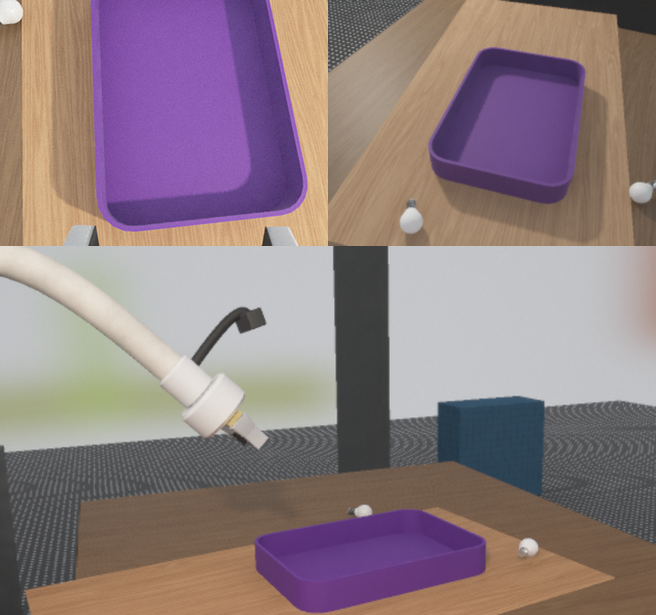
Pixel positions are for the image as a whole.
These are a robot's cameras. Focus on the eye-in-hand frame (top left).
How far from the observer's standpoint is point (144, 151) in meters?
0.33

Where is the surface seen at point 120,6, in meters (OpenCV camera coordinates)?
(-0.052, -0.137, 0.378)

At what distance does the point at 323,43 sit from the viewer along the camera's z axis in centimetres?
38.9

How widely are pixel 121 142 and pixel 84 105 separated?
5.7 centimetres

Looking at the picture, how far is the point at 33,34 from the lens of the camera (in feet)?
1.19

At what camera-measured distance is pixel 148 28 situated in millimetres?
372

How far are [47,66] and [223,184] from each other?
22.6 centimetres

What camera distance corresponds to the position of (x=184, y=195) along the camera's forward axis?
1.051ft

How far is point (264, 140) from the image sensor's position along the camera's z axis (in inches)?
13.52

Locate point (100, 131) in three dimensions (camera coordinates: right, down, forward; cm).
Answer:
(-5.9, 0.8, 30.1)

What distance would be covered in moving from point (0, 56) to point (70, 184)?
159 millimetres

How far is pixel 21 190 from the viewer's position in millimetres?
314

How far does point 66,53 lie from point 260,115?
22.6 cm

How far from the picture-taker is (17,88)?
13.52 inches

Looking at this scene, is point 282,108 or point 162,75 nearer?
point 282,108

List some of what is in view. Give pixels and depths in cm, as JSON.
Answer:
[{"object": "bulb", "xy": [5, 14], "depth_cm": 34.3}, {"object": "tray", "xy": [191, 114], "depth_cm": 34.6}]
